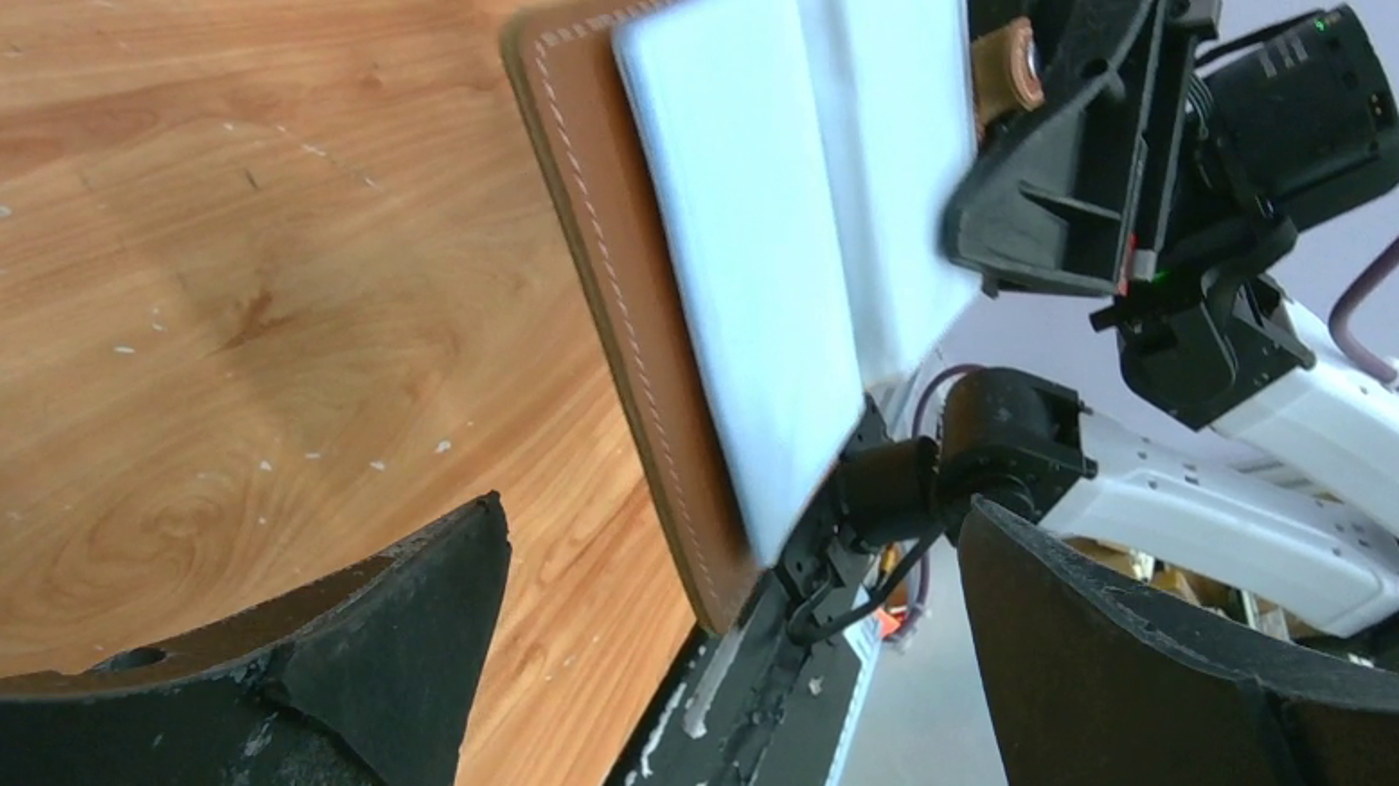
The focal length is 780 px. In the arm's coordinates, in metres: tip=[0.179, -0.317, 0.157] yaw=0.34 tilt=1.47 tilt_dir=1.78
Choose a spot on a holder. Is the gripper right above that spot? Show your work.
Holder: pixel (585, 274)
Going straight down, the gripper lands at: (735, 515)
Gap right in the picture ~ -0.058 m
Gap up in the picture ~ 0.010 m
Picture right, in the arm's axes = (cos(yaw), sin(yaw)) = (cos(0.34), sin(0.34)) = (0.943, 0.333)
Picture up, in the arm's axes = (-sin(yaw), cos(yaw)) = (-0.333, 0.943)
Move = gap right * picture right + gap up * picture up = -0.058 * (0.943, 0.333) + 0.010 * (-0.333, 0.943) = (-0.058, -0.010) m
New position = tip + move = (0.179, -0.317) + (-0.058, -0.010) = (0.121, -0.327) m
Length of the move = sqrt((-0.058)**2 + (-0.010)**2) = 0.059 m
Lined up (within 0.02 m)? 0.059 >= 0.02, so no
